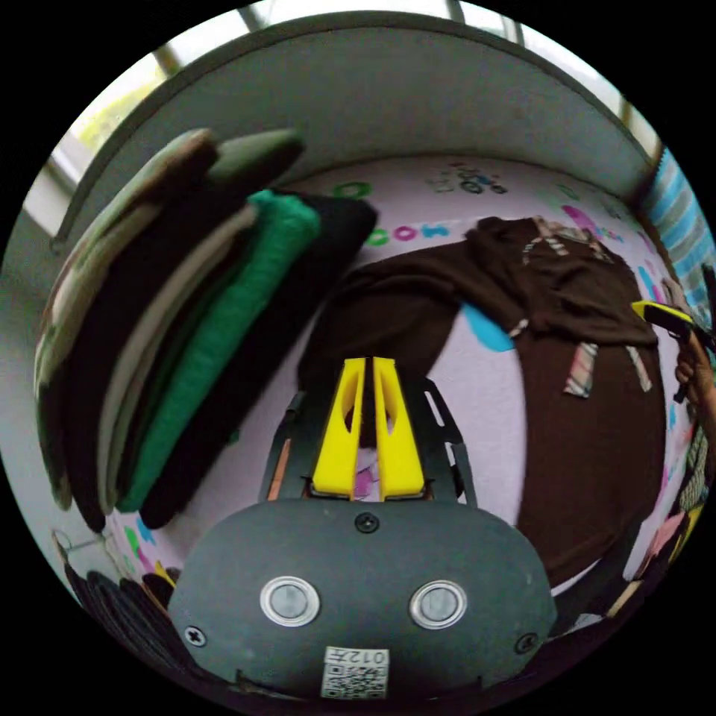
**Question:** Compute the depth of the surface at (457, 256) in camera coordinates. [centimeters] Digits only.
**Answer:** 27.5

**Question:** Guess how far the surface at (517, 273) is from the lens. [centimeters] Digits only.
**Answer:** 25.6

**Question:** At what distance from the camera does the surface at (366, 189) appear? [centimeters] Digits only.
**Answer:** 37.6

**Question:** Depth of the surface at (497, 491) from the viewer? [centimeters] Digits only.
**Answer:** 20.1

